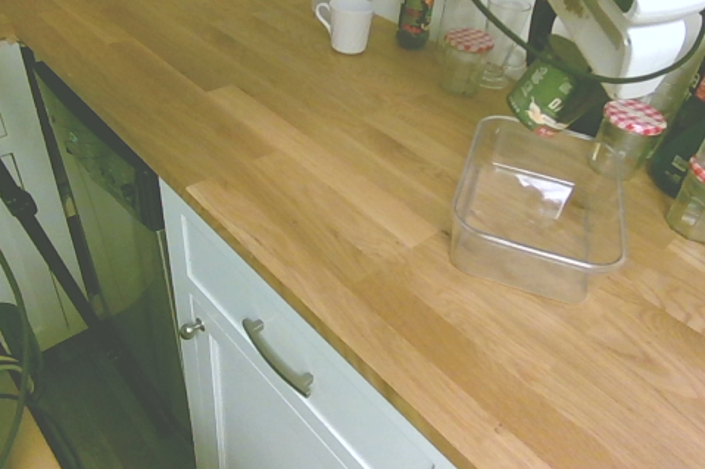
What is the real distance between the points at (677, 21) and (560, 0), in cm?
12.5
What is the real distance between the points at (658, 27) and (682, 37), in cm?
2.4
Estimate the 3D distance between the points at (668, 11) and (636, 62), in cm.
4.4
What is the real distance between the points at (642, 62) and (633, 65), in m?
0.007
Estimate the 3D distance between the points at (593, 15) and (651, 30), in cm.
6.9
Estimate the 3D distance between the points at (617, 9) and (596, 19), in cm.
4.3
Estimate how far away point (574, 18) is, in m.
0.53
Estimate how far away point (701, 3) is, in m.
0.43
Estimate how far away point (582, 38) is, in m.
0.53
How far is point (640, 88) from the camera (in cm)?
48.3
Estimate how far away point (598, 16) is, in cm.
49.8
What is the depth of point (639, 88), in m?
0.48
